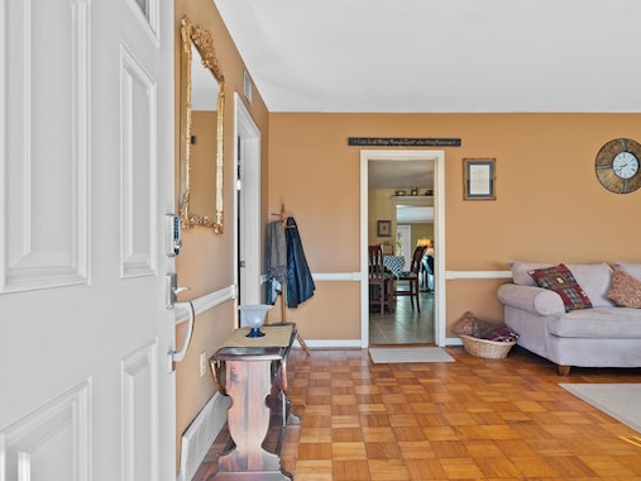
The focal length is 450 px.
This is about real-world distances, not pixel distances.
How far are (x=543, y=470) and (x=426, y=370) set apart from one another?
1774 millimetres

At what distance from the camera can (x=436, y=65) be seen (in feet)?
11.6

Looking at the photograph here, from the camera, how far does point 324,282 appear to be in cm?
475

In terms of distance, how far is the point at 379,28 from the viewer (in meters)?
2.96

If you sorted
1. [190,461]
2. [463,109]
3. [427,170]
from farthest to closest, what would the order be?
[427,170], [463,109], [190,461]

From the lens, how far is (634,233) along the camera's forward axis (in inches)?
186

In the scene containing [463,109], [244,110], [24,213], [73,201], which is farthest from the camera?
[463,109]

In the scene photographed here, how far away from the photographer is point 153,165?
3.96ft

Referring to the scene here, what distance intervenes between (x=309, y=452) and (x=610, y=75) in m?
3.79

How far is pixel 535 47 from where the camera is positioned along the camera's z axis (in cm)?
322

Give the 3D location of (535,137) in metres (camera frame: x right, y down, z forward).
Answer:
(2.31, -1.11, 4.77)

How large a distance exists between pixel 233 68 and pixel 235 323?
175 cm

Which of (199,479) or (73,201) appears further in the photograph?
(199,479)

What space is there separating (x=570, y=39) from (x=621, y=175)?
2333mm

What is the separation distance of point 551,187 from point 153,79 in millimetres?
4606

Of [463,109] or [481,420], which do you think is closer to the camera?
[481,420]

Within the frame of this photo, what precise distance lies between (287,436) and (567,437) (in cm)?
157

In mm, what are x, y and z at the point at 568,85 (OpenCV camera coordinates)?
(2218, -1383, 3970)

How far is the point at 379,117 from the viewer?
478 centimetres

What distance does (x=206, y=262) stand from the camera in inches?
95.6

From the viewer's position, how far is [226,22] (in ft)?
9.45

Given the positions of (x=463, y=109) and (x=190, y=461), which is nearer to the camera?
(x=190, y=461)

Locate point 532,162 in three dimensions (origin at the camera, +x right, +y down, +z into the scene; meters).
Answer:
(2.29, -0.83, 4.77)
